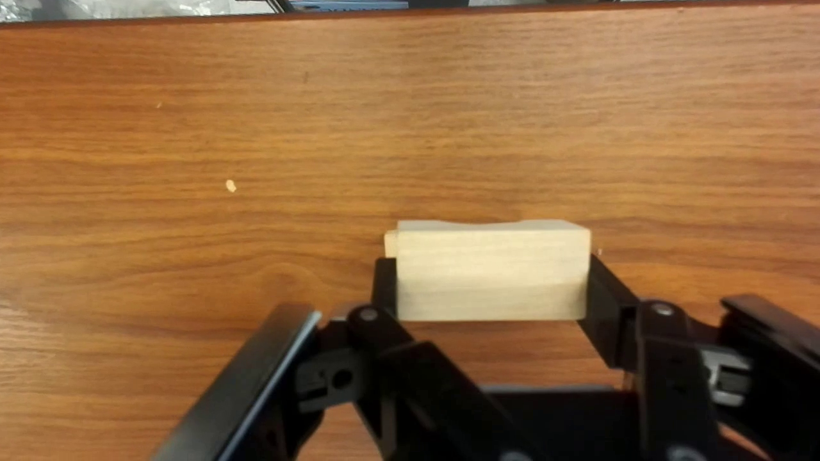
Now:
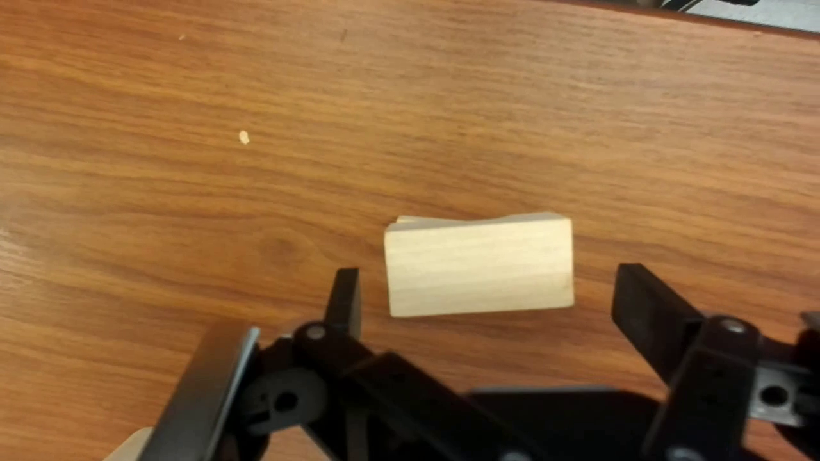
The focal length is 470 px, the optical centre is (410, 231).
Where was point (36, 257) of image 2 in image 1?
[56, 330]
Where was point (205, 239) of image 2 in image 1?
[210, 286]
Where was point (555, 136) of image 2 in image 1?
[516, 134]
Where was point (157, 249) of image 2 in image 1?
[167, 303]
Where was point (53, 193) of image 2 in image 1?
[63, 268]
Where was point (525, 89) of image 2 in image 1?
[480, 97]
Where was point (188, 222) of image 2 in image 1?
[192, 273]
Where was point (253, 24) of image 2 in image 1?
[222, 82]
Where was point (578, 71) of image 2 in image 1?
[525, 72]
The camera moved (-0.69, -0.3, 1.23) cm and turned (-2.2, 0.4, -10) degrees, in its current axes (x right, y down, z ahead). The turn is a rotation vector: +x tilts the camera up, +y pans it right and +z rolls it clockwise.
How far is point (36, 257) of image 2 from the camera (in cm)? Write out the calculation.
Same point in image 1: (56, 330)
Lens distortion: small
With the camera's turn undone = (56, 330) rotated by (2.2, -0.4, 10) degrees = (42, 249)
Parallax in y = 249 - 257 = -8 px, too small to triangulate
Depth ≈ 21.4 cm
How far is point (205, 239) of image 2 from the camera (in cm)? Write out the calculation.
Same point in image 1: (210, 286)
Lens distortion: small
With the camera's turn undone = (210, 286) rotated by (2.2, -0.4, 10) degrees = (202, 232)
Parallax in y = 232 - 239 = -7 px, too small to triangulate
Depth ≈ 20.7 cm
